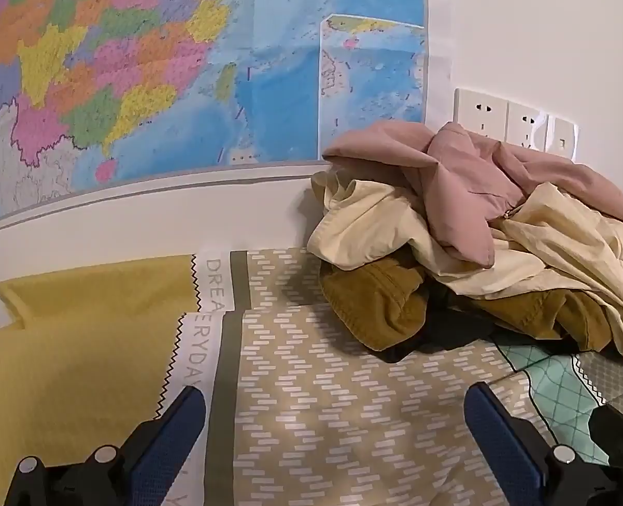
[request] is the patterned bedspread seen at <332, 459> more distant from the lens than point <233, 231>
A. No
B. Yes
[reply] A
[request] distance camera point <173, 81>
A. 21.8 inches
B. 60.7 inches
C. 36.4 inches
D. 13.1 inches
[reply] D
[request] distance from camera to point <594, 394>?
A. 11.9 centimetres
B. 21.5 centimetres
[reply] B
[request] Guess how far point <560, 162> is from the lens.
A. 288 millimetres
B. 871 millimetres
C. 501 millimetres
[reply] A
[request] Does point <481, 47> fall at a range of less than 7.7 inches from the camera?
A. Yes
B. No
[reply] B
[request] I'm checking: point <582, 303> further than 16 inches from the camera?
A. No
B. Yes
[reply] A
